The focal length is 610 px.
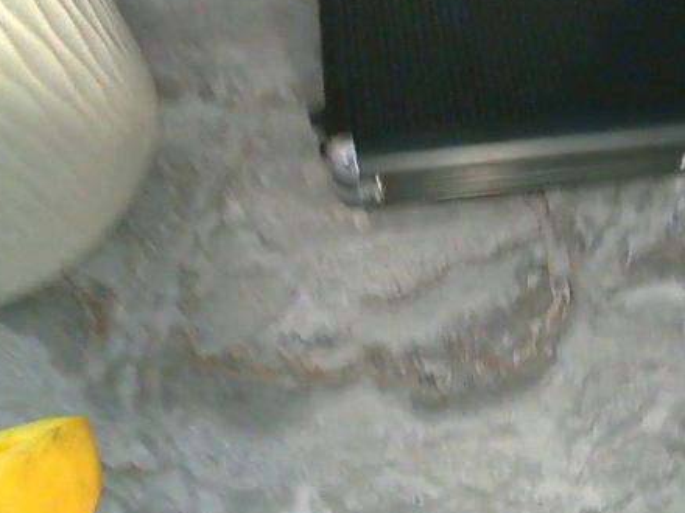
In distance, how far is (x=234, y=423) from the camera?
0.320 m

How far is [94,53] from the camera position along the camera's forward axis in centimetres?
28.1

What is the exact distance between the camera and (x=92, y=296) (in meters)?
0.350

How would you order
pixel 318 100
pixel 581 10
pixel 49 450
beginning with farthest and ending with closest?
pixel 318 100 > pixel 581 10 > pixel 49 450

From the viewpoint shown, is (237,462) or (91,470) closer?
(91,470)

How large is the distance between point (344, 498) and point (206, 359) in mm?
100

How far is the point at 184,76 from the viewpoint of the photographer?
38.9cm

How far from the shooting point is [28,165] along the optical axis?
273mm

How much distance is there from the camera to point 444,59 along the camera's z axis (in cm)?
30.1

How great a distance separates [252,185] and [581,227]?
7.47 inches

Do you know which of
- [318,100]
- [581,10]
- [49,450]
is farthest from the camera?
[318,100]

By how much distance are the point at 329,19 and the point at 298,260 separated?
13.2cm

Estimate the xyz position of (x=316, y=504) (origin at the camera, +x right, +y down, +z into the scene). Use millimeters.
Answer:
(-12, 120, 304)

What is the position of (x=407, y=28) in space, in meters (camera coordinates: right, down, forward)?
(0.034, -0.119, 0.309)

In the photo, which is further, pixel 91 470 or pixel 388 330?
pixel 388 330

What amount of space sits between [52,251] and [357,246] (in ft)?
0.533

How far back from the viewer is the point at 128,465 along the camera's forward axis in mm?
320

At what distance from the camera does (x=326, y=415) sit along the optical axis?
0.316 meters

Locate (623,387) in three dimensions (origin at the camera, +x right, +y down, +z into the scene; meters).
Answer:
(0.143, 0.067, 0.302)

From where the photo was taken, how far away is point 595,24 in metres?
0.298

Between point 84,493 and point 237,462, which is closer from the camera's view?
point 84,493

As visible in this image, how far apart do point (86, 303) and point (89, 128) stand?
105 mm

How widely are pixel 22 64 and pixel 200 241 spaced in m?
0.139
